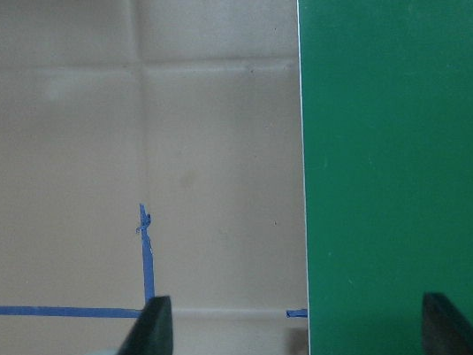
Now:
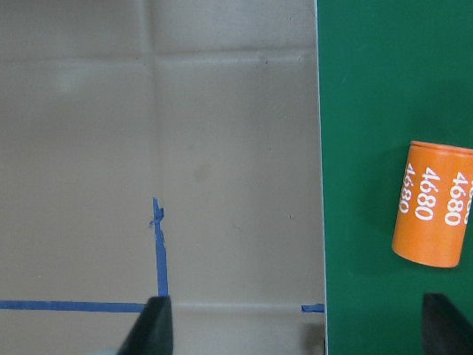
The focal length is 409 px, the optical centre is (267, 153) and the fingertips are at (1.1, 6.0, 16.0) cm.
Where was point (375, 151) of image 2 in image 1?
[355, 161]
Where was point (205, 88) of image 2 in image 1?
[192, 96]
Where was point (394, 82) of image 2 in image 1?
[373, 95]
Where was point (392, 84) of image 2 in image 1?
[371, 97]
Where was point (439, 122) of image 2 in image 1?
[417, 134]
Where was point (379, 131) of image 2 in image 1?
[359, 142]
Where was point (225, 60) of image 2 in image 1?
[211, 69]
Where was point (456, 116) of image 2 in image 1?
[433, 128]
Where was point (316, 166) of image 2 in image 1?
[299, 174]
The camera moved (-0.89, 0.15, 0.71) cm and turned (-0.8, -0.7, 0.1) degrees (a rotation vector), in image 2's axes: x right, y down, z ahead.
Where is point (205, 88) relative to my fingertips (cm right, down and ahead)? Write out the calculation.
In image 1: (192, 96)
Lens distortion: small
Without the rotation = (192, 96) rotated by (0.8, 0.7, -0.1) degrees = (197, 90)
Parallax in x = 197 - 205 = -8 px, too small to triangulate
Depth ≈ 38.5 cm
Right of the camera = (x - centre x) * depth / focal length = (205 - 267) * 38.5 / 409 = -5.8 cm
Down from the camera = (y - centre y) * depth / focal length = (88 - 153) * 38.5 / 409 = -6.1 cm
Offset = (right, down, depth) - fingertips = (-5.8, -6.1, 38.5) - (1.1, 6.0, 16.0) = (-6.9, -12.1, 22.5) cm
Between the fingers? no
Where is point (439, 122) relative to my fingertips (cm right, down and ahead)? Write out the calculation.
In image 1: (417, 134)
Lens distortion: small
Without the rotation = (417, 134) rotated by (0.8, 0.7, -0.1) degrees = (423, 128)
Parallax in x = 423 - 439 = -16 px
Pixels from centre = 423 - 267 = 156 px
Depth = (focal length * move right - pixels from centre * move ahead) / parallax = (409 * (-0.89) - 156 * 0.71) / (-16) = (-364.01 - 110.76) / (-16) = -474.77 / (-16) = 29.7 cm
Right of the camera = (x - centre x) * depth / focal length = (439 - 267) * 29.7 / 409 = 12.5 cm
Down from the camera = (y - centre y) * depth / focal length = (122 - 153) * 29.7 / 409 = -2.3 cm
Offset = (right, down, depth) - fingertips = (12.5, -2.3, 29.7) - (1.1, 6.0, 16.0) = (11.4, -8.3, 13.7) cm
Between the fingers? no
